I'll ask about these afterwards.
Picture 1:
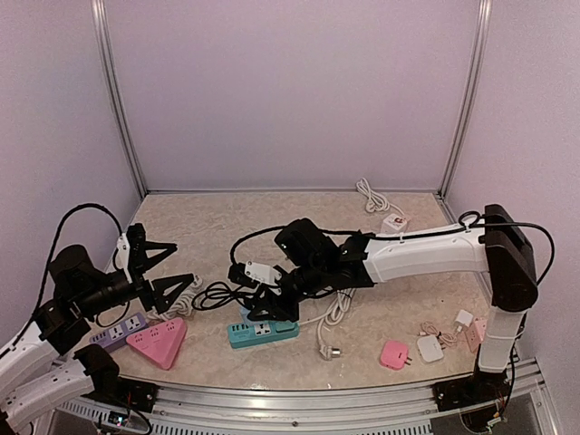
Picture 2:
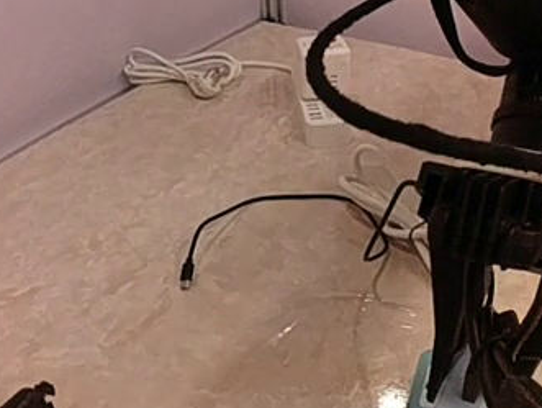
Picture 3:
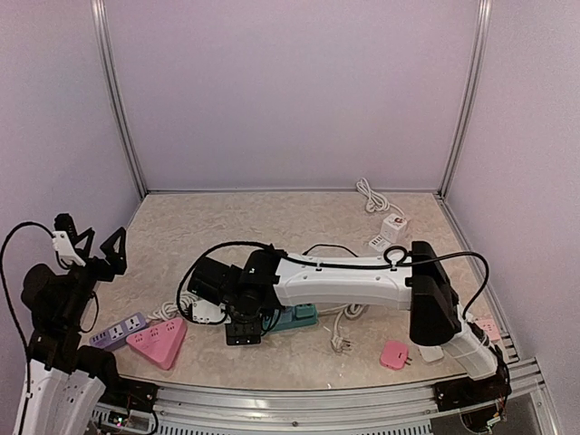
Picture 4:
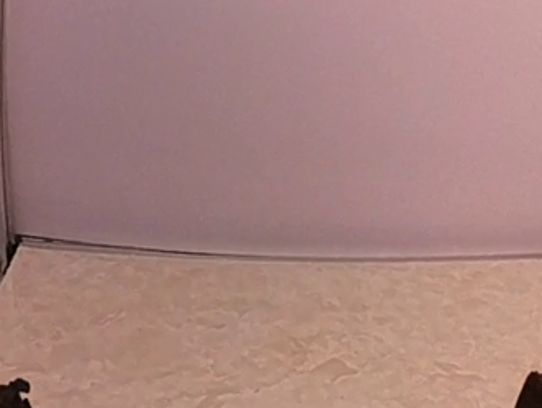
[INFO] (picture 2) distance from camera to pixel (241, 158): 625mm.
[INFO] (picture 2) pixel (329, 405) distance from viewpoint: 373mm.
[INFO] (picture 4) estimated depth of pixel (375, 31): 619mm.
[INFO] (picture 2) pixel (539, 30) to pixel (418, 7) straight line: 706mm.
